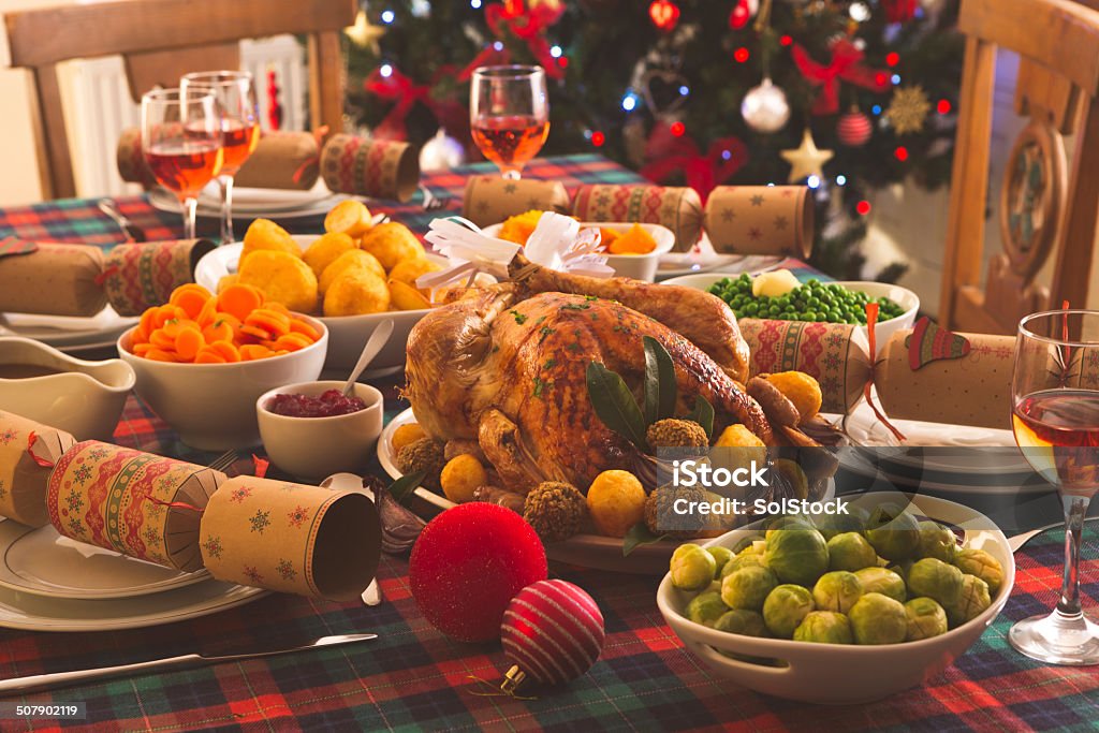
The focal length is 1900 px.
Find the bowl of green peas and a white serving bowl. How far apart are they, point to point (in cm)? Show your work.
Bowl of green peas: pixel (814, 302), depth ≈ 196.4 cm
White serving bowl: pixel (844, 660), depth ≈ 130.1 cm
Difference in the image plane ≈ 27.8 cm
Depth difference = 196.4 − 130.1 = 66.3 cm
Straight-line distance = √(difference in the image plane² + depth difference²) = √(27.8² + 66.3²) = 71.9 cm
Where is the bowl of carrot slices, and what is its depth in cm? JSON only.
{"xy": [219, 361], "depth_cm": 181.4}
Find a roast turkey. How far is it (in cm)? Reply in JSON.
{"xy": [547, 362], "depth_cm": 159.3}
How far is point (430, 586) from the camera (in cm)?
145.2
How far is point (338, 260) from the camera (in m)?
2.015
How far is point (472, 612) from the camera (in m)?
1.449
